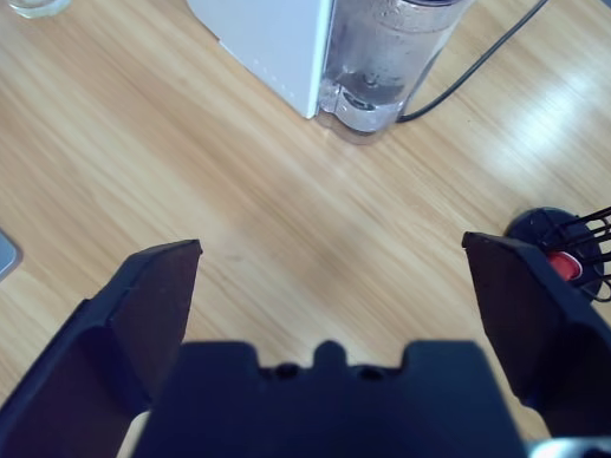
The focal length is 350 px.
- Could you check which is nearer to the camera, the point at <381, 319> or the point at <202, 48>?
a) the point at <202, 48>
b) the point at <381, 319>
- b
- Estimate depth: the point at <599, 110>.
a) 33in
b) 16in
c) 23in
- b
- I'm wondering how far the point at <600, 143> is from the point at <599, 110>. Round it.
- 2in
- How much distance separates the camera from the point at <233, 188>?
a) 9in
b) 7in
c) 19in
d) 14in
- d
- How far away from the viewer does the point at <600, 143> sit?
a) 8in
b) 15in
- b
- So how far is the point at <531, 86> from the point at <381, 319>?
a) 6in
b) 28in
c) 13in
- c
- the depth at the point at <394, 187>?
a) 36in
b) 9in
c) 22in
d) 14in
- d
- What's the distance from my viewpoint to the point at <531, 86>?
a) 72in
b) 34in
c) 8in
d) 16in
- d
